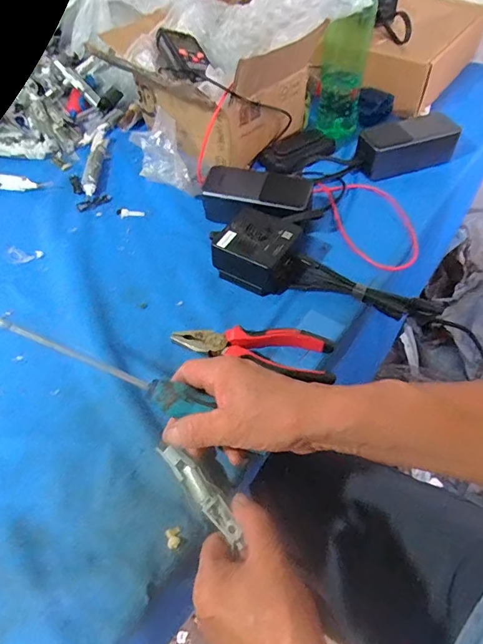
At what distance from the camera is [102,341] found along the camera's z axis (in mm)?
437

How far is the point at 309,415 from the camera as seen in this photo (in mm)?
297

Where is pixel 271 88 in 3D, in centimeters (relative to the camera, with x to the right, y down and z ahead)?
(3.7, -28.9, 53.9)

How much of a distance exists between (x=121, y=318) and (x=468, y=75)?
0.775 m

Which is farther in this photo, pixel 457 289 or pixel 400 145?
pixel 457 289

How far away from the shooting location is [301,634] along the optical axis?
26.6cm

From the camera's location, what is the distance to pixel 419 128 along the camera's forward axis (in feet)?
1.841

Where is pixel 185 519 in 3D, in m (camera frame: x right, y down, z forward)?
(-0.045, 0.158, 0.348)

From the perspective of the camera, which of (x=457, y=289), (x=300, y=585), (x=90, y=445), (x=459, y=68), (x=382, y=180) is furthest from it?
(x=457, y=289)

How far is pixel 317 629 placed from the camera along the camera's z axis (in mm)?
272

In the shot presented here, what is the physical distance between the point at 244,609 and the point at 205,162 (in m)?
0.512

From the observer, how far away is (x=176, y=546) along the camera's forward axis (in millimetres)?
332

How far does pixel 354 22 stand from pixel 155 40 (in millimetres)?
274

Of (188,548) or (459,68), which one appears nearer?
(188,548)

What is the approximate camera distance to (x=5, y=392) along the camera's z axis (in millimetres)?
423

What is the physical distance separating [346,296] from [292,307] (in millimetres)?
59

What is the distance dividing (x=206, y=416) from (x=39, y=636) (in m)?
0.186

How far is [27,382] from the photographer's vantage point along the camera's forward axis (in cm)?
42.8

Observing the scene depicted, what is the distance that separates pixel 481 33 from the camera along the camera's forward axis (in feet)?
2.365

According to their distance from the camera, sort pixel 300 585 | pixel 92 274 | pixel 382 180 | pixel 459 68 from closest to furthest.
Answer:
pixel 300 585 < pixel 92 274 < pixel 382 180 < pixel 459 68

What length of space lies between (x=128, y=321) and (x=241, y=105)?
0.303 meters

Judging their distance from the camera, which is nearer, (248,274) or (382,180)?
(248,274)

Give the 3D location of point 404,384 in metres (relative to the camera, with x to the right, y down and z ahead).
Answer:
(0.113, 0.043, 0.300)
